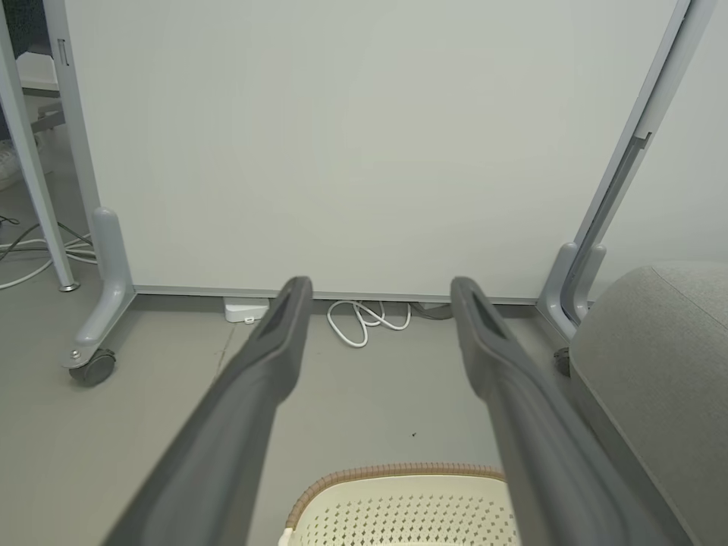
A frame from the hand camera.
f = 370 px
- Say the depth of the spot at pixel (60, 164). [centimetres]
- 143.4 centimetres or so.
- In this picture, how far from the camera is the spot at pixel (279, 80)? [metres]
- Looks like 0.586 metres.
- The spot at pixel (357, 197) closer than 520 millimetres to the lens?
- No.
